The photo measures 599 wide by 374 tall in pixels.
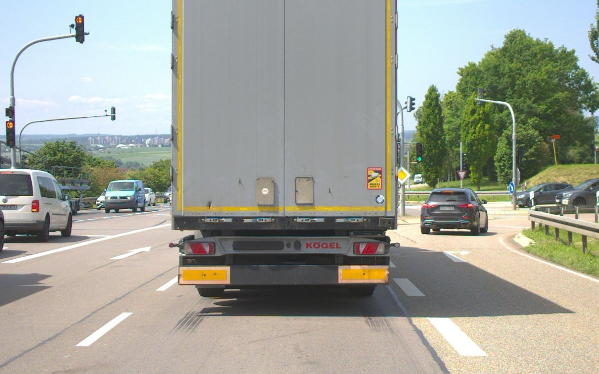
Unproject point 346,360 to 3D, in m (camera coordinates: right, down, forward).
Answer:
(0.40, 1.49, 10.73)

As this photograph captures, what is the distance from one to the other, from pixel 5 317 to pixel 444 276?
8.82 metres

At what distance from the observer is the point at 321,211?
13696mm

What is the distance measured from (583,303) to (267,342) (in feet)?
19.3

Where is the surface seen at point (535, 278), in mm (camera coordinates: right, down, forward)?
(3929, 1515, 20600)

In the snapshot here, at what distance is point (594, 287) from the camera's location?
1909 cm

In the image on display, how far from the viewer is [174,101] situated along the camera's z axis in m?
13.7

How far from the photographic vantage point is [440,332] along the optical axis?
42.1 ft

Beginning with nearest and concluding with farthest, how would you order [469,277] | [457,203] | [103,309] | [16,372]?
[16,372] → [103,309] → [469,277] → [457,203]

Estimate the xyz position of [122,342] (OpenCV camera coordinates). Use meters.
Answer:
(-1.68, 1.47, 11.77)

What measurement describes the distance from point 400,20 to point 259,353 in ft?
14.7

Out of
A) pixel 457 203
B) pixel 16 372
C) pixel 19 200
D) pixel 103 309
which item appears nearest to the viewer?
pixel 16 372

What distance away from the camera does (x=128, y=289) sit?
1750cm

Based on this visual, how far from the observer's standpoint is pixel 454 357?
11022 millimetres

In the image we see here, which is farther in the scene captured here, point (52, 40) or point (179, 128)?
point (52, 40)

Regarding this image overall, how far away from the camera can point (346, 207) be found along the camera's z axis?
13760 millimetres

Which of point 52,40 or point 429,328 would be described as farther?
point 52,40

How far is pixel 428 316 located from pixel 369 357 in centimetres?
362

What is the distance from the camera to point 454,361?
424 inches

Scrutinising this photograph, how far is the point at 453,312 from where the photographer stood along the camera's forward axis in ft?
49.2

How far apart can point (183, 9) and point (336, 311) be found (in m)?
3.99

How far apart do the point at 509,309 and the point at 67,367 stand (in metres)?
6.94

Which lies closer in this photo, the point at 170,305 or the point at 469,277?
the point at 170,305
